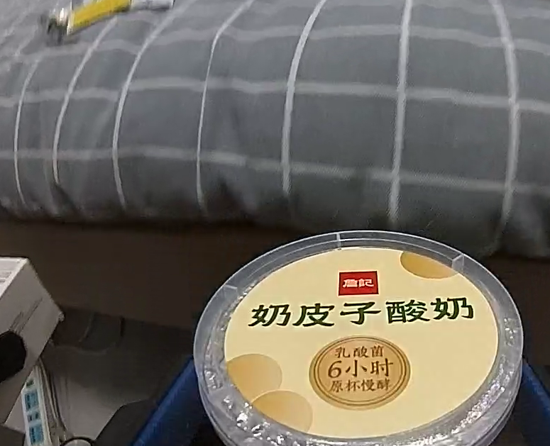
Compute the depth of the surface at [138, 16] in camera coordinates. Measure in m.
~0.265 m
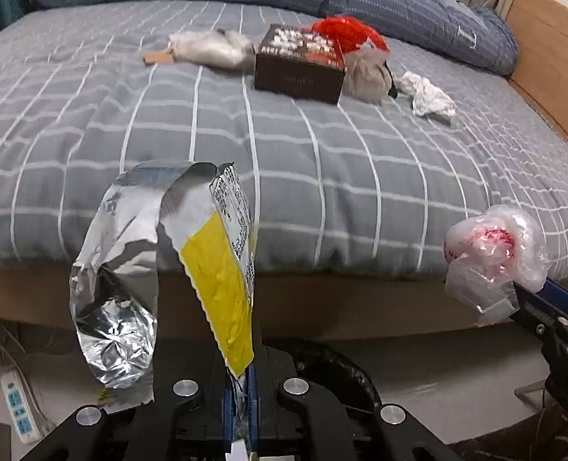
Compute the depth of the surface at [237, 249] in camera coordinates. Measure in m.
~0.083 m
